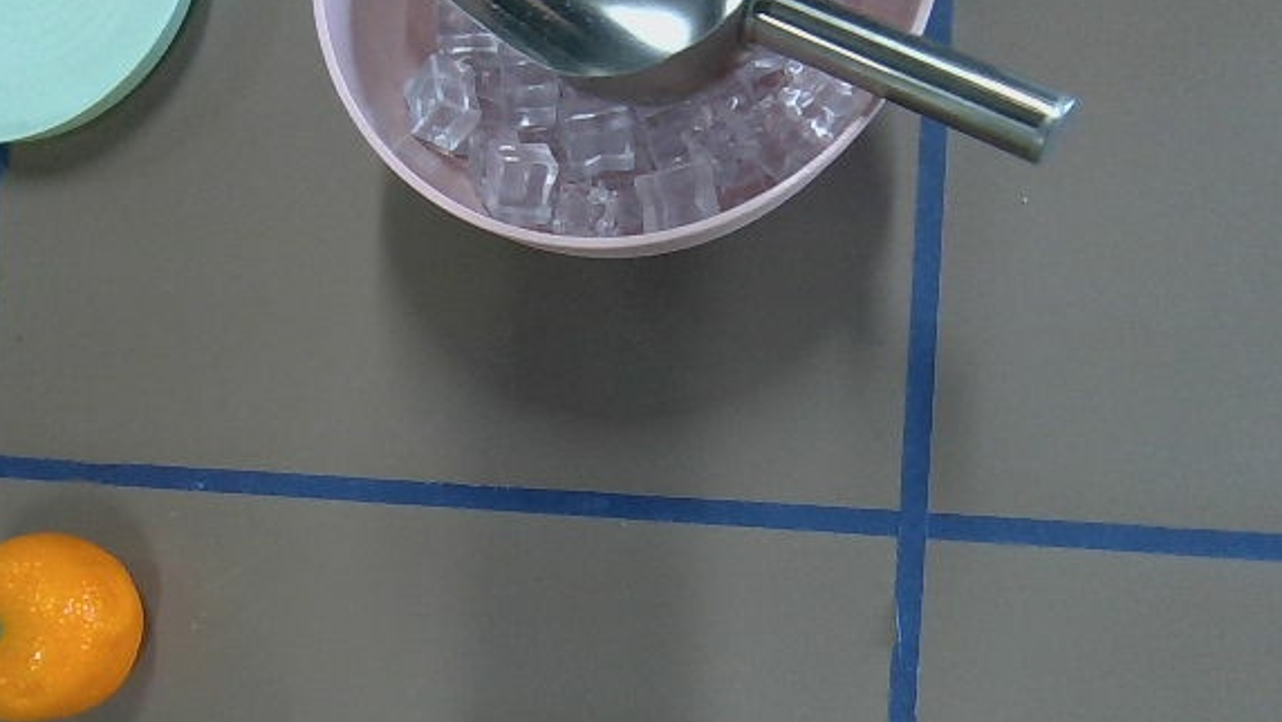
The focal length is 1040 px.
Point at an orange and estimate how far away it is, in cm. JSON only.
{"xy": [39, 619], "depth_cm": 39.0}
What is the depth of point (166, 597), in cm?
43.7
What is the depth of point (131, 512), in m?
0.44
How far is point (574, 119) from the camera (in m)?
0.37
